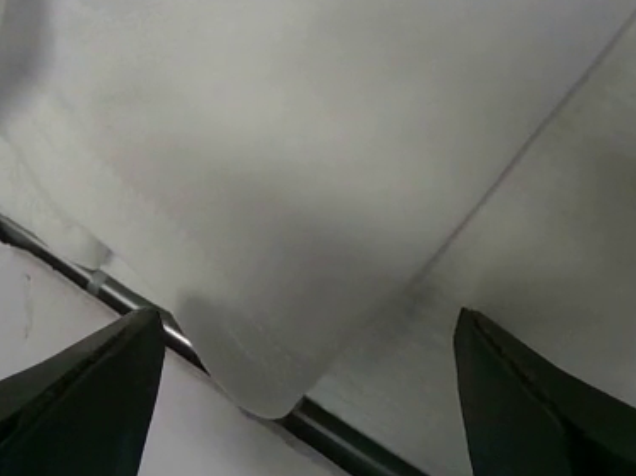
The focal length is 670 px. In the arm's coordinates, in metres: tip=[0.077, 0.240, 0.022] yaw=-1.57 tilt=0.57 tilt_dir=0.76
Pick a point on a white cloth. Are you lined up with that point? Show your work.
White cloth: pixel (247, 65)
Where the gripper would land: (330, 302)
Offset right in the picture ≈ -0.018 m
Offset up in the picture ≈ 0.055 m
Picture right, in the arm's axes = (cos(yaw), sin(yaw)) = (cos(-1.57), sin(-1.57)) = (0.001, -1.000)
Picture up, in the arm's axes = (-sin(yaw), cos(yaw)) = (1.000, 0.001)
Move = offset right × picture right + offset up × picture up = -0.018 × (0.001, -1.000) + 0.055 × (1.000, 0.001) = (0.055, 0.018) m
Goal = tip + move = (0.077, 0.240) + (0.055, 0.018) = (0.132, 0.258) m
Length of the move = √(0.055² + 0.018²) = 0.058 m
Lined up (within 0.02 m)? 0.058 ≥ 0.02, so no
